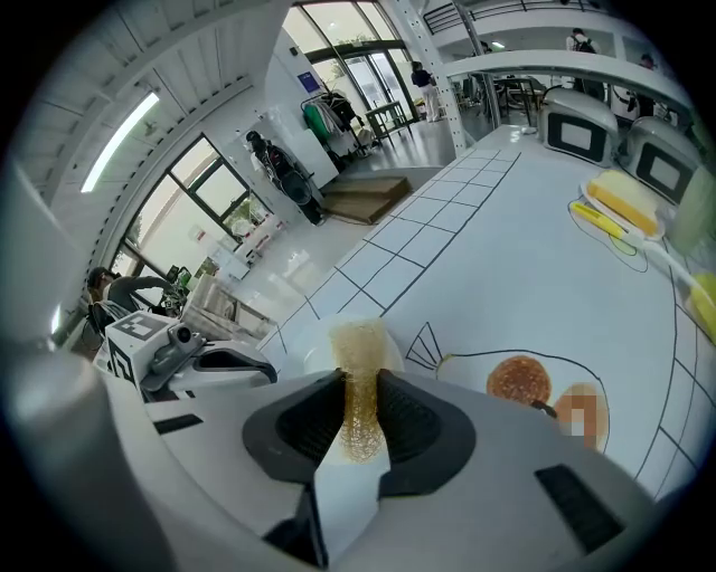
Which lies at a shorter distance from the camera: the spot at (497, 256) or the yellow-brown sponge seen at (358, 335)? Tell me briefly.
The yellow-brown sponge seen at (358, 335), by the look of it.
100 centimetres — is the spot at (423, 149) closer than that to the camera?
No
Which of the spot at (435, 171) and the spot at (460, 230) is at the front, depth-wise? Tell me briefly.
the spot at (460, 230)
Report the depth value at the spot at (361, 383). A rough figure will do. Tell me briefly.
9 centimetres or so.
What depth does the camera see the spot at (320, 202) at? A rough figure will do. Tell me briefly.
273 centimetres.
